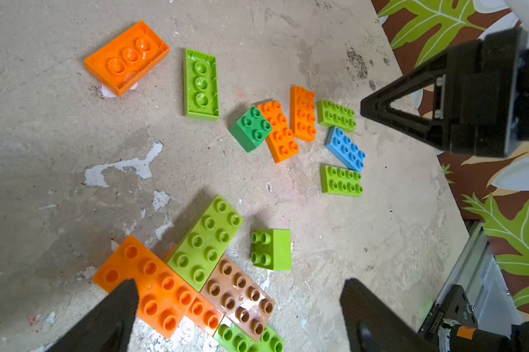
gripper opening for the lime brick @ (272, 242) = 0.036 meters
